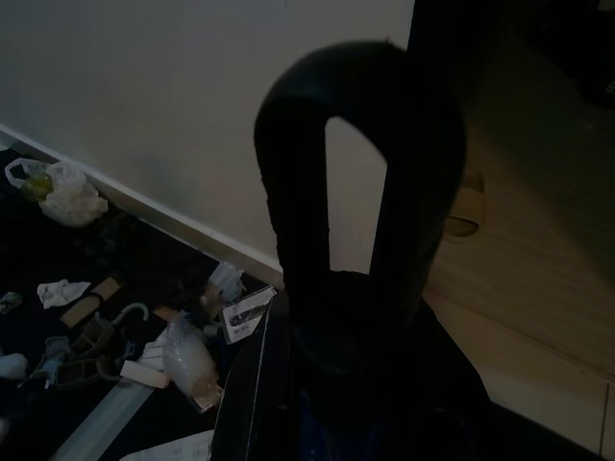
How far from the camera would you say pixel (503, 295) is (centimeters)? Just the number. 83.2
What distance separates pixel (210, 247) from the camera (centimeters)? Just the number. 82.7
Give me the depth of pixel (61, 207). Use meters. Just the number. 0.885
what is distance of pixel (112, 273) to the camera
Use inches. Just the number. 33.0
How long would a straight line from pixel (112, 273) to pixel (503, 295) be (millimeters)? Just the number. 841
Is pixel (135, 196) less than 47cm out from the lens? no
